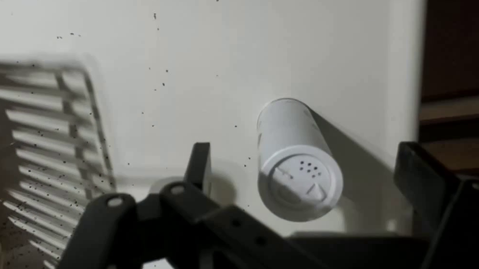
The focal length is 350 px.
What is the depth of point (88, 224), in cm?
9.8
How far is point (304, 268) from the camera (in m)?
0.074
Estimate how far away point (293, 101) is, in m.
0.250
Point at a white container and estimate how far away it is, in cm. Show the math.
Pixel: (300, 175)
Edge pixels: (259, 160), (334, 159)
Span in the image = sqrt((334 - 259)^2 + (160 - 159)^2) = 75 px
Actual span: about 3.6 cm
Distance from the camera = focal length * actual span / span in the image = 350 * 3.6 / 75 = 16.8 cm
